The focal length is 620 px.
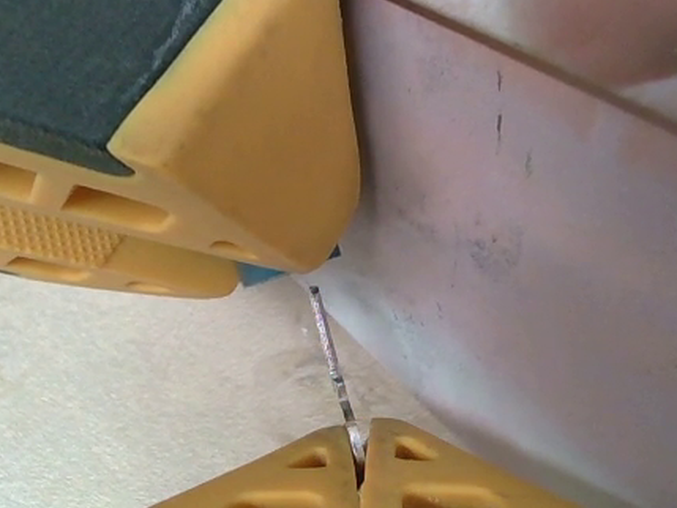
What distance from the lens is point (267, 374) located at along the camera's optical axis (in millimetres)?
181

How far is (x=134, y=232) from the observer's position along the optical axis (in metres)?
0.074

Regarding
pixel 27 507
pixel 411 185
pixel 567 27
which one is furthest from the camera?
pixel 27 507

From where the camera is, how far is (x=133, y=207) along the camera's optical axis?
7.1 cm

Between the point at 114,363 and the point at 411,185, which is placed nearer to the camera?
the point at 411,185

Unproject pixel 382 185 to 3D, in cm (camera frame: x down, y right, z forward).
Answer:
(-1.1, 0.7, 9.6)

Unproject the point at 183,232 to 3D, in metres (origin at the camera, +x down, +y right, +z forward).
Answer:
(-0.003, -0.018, 0.074)

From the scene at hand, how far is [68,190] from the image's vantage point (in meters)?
0.065

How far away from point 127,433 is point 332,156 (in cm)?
12.5

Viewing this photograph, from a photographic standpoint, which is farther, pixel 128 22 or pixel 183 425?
pixel 183 425

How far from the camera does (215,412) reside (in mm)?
176

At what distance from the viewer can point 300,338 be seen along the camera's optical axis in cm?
18.6

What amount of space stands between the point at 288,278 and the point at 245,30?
0.138 meters

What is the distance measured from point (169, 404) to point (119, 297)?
0.128 ft

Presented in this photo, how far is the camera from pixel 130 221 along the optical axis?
0.073m

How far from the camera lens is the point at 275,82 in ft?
0.217

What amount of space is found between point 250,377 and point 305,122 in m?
0.120

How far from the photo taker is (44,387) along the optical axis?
0.180 meters

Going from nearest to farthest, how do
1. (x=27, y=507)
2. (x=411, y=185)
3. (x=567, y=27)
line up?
(x=567, y=27) → (x=411, y=185) → (x=27, y=507)

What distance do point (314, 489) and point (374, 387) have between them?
105 mm

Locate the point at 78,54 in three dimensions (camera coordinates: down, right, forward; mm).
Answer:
(-17, -22, 53)

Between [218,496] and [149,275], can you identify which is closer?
[218,496]
